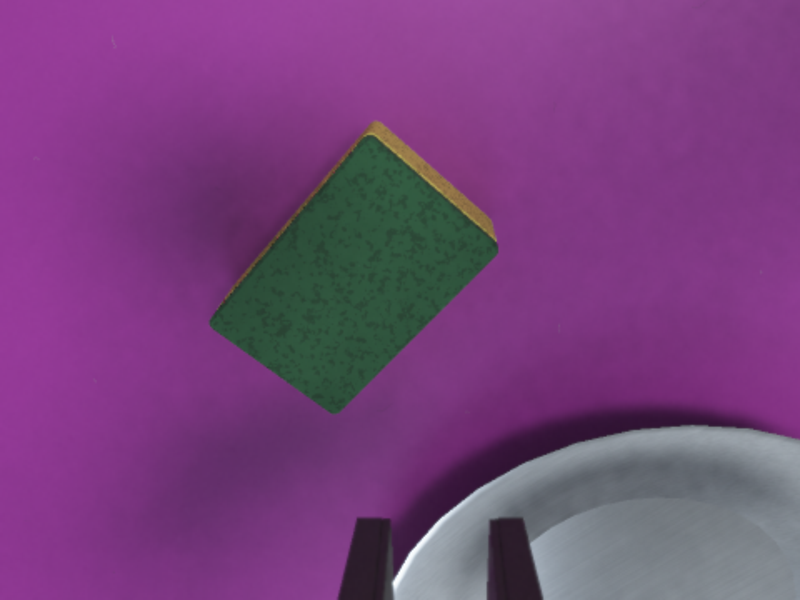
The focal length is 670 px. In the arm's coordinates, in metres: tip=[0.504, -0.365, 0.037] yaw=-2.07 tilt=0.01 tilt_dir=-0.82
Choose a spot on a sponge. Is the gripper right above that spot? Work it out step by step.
Sponge: at (357, 270)
Where the gripper would land: (437, 291)
Offset right in the image ≈ -0.025 m
Offset up in the image ≈ 0.021 m
Image right, in the arm's axes = (cos(yaw), sin(yaw)) = (cos(-2.07), sin(-2.07)) = (-0.479, -0.878)
Image up, in the arm's axes = (-sin(yaw), cos(yaw)) = (0.878, -0.479)
Move = offset right × image right + offset up × image up = -0.025 × (-0.479, -0.878) + 0.021 × (0.878, -0.479) = (0.030, 0.012) m
Target = tip + move = (0.504, -0.365) + (0.030, 0.012) = (0.534, -0.353) m
Length of the move = √(0.030² + 0.012²) = 0.032 m
Lined up (within 0.02 m)? 0.032 ≥ 0.02, so no
